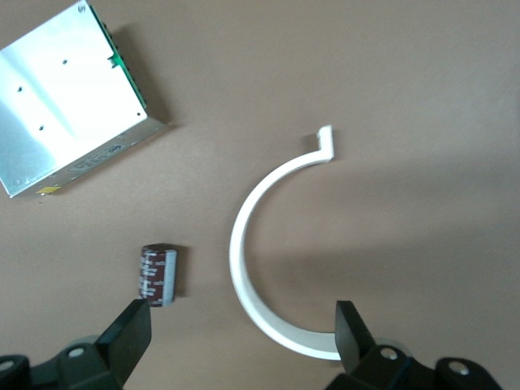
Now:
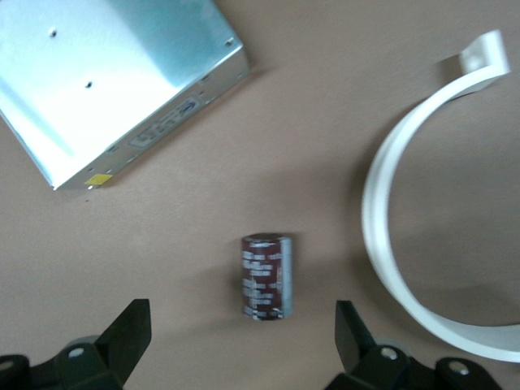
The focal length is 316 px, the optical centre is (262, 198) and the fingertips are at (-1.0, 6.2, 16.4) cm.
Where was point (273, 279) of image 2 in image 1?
[157, 278]
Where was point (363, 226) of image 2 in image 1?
[230, 249]
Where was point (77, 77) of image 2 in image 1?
[34, 122]
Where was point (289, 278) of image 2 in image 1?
[170, 279]
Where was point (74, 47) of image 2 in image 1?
[33, 100]
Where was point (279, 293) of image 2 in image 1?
[160, 289]
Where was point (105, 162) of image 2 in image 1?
[51, 181]
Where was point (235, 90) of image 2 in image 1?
[154, 137]
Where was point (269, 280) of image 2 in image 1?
[154, 279]
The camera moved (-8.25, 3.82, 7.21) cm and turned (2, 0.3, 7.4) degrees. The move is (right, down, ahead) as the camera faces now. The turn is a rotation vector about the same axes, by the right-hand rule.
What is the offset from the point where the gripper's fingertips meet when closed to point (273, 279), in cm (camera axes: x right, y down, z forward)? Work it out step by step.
Same point in image 1: (157, 278)
Lens distortion: small
Without the rotation = (157, 278) rotated by (-2, -0.3, -7.4) degrees = (166, 303)
Shift in x = 166 - 273 = -107 px
Pixels from centre = 166 - 262 = -96 px
Depth = (focal length · move right - pixels from centre · move ahead) / shift = (316 · (-8.25) - (-96) · 7.21) / (-107) = (-2607 - (-692.16)) / (-107) = -1914.84 / (-107) = 17.9 cm
Right of the camera = (x - centre x) · depth / focal length = (273 - 262) · 17.9 / 316 = 0.6 cm
Down from the camera = (y - centre y) · depth / focal length = (279 - 198) · 17.9 / 316 = 4.6 cm
Offset = (right, down, depth) - fingertips = (0.6, 4.6, 17.9) - (-1.0, 6.2, 16.4) = (1.6, -1.6, 1.5) cm
Between the fingers? no
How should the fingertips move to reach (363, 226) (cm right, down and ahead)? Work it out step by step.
Same point in image 1: (230, 249)
Lens distortion: small
Without the rotation = (230, 249) rotated by (-2, -0.3, -7.4) degrees = (236, 264)
Shift in x = 236 - 363 = -127 px
Pixels from centre = 236 - 262 = -26 px
Depth = (focal length · move right - pixels from centre · move ahead) / shift = (316 · (-8.25) - (-26) · 7.21) / (-127) = (-2607 - (-187.46)) / (-127) = -2419.54 / (-127) = 19.1 cm
Right of the camera = (x - centre x) · depth / focal length = (363 - 262) · 19.1 / 316 = 6.1 cm
Down from the camera = (y - centre y) · depth / focal length = (226 - 198) · 19.1 / 316 = 1.7 cm
Offset = (right, down, depth) - fingertips = (6.1, 1.7, 19.1) - (-1.0, 6.2, 16.4) = (7.1, -4.5, 2.7) cm
Between the fingers? no
